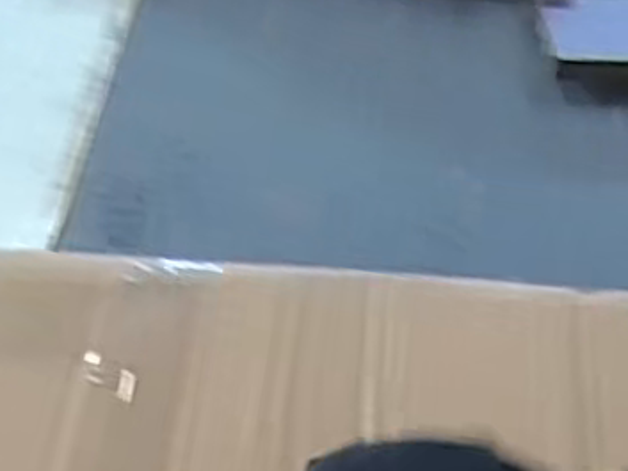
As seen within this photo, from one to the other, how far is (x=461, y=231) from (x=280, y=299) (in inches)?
9.57

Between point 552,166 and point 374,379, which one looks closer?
point 374,379

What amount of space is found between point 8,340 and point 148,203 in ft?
0.792

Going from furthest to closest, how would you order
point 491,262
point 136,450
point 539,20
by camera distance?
1. point 539,20
2. point 491,262
3. point 136,450

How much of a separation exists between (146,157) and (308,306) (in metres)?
0.282

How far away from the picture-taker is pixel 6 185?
0.734 metres

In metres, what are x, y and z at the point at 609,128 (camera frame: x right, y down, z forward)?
(0.208, -0.075, 0.767)

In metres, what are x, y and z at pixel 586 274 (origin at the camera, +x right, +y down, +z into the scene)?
(0.172, 0.025, 0.694)

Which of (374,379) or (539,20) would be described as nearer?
(374,379)

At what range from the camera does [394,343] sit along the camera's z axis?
502mm

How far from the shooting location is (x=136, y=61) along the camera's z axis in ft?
2.650

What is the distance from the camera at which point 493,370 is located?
0.493m

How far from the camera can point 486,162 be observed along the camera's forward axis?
29.93 inches

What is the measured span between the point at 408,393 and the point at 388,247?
9.62 inches

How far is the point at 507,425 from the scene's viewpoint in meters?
0.476

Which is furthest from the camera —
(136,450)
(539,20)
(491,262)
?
(539,20)

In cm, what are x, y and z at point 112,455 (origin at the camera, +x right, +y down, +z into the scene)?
(-8.1, 9.0, 46.7)

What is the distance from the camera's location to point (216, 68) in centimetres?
80.7

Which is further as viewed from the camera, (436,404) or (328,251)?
(328,251)

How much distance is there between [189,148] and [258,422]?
32.5 centimetres

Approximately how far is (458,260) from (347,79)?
0.572 ft

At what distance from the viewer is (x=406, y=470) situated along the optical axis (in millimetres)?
365

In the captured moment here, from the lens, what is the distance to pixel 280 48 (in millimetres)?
821
